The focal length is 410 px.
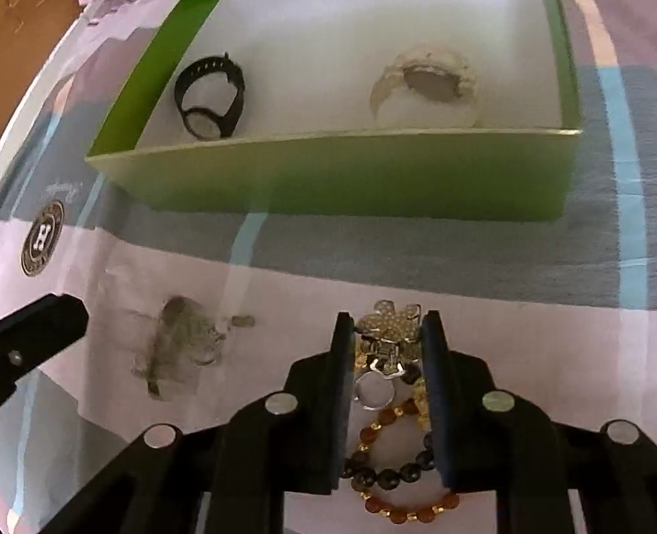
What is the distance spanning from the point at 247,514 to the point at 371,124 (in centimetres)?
21.7

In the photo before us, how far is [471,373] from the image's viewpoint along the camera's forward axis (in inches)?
3.60

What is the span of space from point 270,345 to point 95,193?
0.235 metres

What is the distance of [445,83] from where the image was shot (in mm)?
197

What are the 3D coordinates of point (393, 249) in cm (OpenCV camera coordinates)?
(3.2, -0.9, 19.9)

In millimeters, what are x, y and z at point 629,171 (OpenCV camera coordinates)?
(151, -45, 163)

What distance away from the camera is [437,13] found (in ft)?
0.808

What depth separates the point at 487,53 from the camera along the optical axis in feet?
0.718

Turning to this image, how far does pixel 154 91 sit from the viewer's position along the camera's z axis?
26.3 cm

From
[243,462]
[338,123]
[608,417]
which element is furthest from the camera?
[338,123]

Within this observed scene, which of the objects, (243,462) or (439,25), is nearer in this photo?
(243,462)

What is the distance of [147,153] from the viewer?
7.58 inches

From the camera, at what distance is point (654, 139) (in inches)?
6.32

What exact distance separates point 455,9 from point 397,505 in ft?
1.010

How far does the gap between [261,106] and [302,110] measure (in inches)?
1.45

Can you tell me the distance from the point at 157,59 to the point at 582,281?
0.307 meters

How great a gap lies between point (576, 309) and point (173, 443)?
162 millimetres

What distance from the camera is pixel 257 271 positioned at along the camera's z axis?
0.737 ft

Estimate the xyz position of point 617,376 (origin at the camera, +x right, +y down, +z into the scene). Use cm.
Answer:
(12.0, 5.1, 13.9)

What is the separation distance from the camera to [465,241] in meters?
0.186

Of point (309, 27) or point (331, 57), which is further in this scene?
point (309, 27)

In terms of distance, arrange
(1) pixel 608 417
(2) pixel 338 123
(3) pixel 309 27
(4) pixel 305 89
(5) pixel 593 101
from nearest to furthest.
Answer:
(1) pixel 608 417 < (5) pixel 593 101 < (2) pixel 338 123 < (4) pixel 305 89 < (3) pixel 309 27
